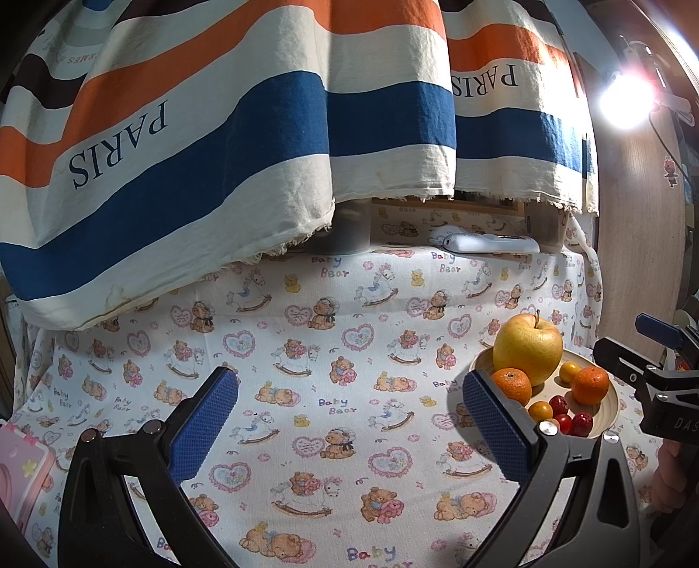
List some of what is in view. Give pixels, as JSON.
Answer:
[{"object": "pink box", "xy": [22, 472]}, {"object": "plate", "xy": [610, 402]}]

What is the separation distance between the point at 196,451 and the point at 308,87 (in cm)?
19.8

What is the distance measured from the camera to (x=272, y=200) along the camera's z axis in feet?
0.480

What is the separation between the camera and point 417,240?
0.362 meters

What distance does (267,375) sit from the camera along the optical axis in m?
0.279

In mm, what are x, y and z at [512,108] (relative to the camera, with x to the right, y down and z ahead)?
(196, -219, 219)

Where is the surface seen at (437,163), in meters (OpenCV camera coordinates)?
(0.077, -0.109, 0.202)

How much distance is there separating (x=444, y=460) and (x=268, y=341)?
0.696 ft

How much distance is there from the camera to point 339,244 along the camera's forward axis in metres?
0.277

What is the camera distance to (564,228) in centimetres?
32.7

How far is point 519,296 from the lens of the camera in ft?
1.078

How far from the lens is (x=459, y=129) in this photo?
0.294 meters

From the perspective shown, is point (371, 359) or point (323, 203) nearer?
point (323, 203)

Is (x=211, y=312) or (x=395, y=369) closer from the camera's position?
(x=211, y=312)

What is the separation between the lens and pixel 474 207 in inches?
17.03

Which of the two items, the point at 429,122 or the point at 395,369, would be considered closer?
the point at 429,122

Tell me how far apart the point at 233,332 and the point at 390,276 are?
0.588 feet

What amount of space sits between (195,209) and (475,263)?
0.297 m
